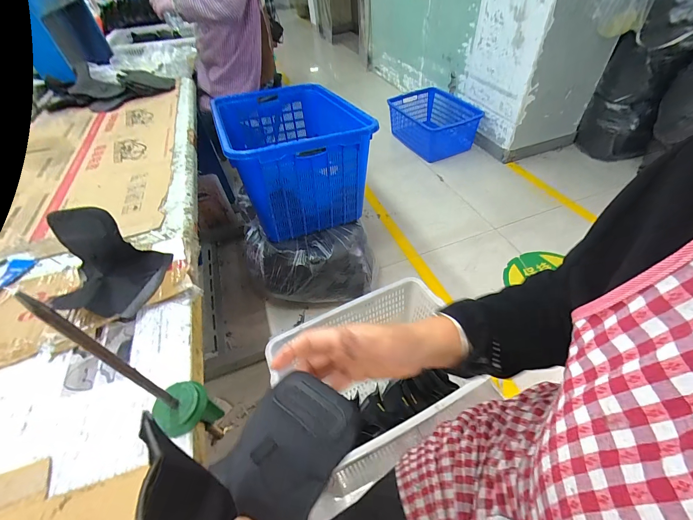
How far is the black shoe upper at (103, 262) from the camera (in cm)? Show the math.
Edges: (50, 213), (133, 317)
Real size ≈ 19.7 cm
Size in pixels = √((133 − 50)² + (317 − 213)²) = 133 px
Focal length ≈ 310 px
Distance = focal length × real size / size in pixels = 310 × 19.7 / 133 = 45.9 cm
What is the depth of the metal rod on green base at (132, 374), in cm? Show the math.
Edges: (18, 291), (179, 435)
Real size ≈ 21.7 cm
Size in pixels = √((179 − 18)² + (435 − 291)²) = 216 px
Distance = focal length × real size / size in pixels = 310 × 21.7 / 216 = 31.1 cm
